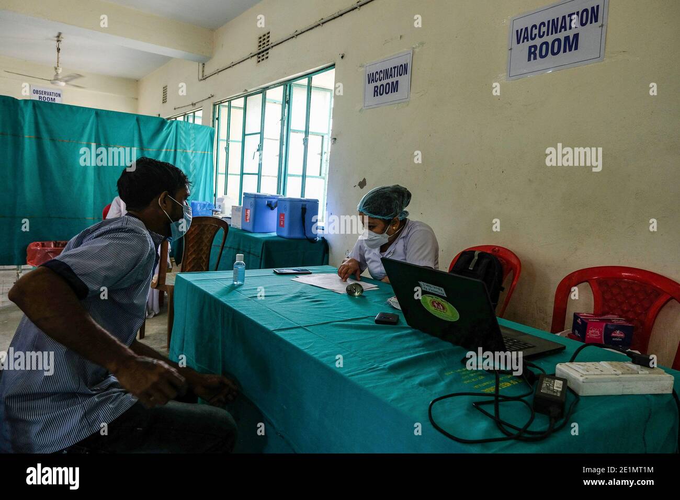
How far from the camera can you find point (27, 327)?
1117 millimetres

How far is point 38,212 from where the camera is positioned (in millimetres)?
4809

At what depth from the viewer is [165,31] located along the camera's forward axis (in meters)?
5.65

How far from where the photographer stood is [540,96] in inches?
91.5

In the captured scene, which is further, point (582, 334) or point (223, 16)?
point (223, 16)

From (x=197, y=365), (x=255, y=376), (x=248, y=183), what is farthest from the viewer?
(x=248, y=183)

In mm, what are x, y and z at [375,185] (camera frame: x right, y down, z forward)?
(290, -519, 3453)

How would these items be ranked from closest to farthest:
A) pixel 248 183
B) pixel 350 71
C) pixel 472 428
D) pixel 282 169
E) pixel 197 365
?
pixel 472 428 → pixel 197 365 → pixel 350 71 → pixel 282 169 → pixel 248 183

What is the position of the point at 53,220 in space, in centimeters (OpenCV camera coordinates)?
(-330, -33, 490)

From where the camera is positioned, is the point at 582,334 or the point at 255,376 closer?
the point at 255,376

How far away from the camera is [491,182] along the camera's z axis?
259 centimetres

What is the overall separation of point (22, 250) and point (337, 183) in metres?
3.62

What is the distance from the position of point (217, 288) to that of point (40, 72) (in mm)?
10036

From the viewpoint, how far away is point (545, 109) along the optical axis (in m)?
2.30

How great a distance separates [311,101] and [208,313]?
3.23 m

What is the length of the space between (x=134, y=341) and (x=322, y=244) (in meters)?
2.67

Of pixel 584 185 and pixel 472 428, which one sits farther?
pixel 584 185

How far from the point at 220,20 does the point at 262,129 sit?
1707mm

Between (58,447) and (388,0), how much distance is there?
3.42 meters

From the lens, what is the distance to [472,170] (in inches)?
106

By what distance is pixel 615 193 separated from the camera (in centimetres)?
204

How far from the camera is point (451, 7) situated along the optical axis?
279 centimetres

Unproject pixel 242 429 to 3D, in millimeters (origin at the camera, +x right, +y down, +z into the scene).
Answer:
(-345, 639, 1516)
